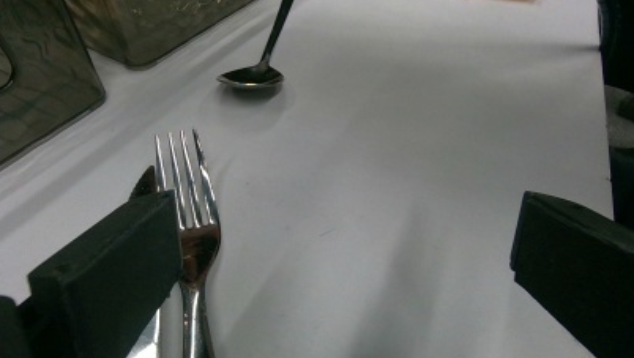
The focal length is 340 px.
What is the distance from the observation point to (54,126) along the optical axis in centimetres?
16.5

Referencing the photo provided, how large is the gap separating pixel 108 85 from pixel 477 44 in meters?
0.259

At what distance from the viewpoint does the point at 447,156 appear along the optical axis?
0.184 metres

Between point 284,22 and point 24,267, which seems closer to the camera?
point 24,267

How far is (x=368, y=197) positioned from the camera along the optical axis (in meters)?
0.161

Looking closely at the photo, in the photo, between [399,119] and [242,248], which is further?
[399,119]

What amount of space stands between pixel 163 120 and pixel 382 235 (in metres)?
0.126

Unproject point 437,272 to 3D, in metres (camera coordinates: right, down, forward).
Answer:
(0.050, 0.038, 0.140)

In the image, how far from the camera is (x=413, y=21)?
0.281 meters

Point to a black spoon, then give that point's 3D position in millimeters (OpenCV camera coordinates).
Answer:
(253, 76), at (-36, -58, 194)

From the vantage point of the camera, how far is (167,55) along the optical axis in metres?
0.215

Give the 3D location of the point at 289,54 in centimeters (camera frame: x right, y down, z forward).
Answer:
(-1.9, -8.4, 23.1)

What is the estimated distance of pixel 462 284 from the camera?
13.8 centimetres

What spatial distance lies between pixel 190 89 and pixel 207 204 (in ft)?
0.277

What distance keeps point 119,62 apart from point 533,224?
228 millimetres

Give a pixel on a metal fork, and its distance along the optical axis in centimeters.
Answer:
[188, 204], 14.8 centimeters

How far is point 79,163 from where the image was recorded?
0.515 ft

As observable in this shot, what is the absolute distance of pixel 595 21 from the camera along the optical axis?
1.032 feet

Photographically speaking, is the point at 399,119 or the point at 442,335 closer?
the point at 442,335
